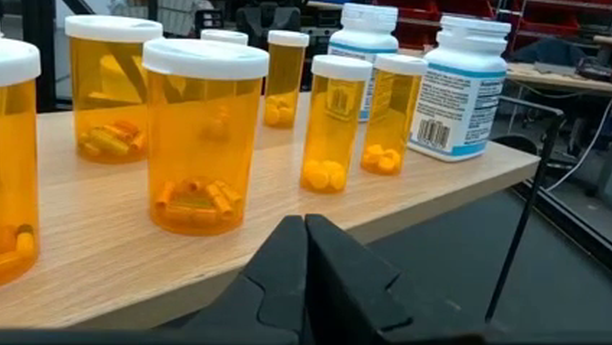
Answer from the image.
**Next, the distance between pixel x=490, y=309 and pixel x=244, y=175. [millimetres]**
288

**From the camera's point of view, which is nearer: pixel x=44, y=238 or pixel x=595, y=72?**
pixel x=44, y=238

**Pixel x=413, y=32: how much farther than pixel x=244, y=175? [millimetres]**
4172

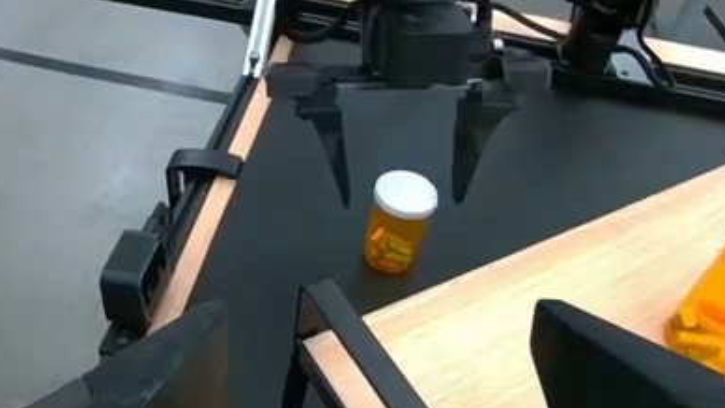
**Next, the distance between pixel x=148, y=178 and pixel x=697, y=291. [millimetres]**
1671

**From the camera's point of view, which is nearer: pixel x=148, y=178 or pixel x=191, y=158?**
pixel x=191, y=158

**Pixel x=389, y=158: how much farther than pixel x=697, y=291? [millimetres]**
313

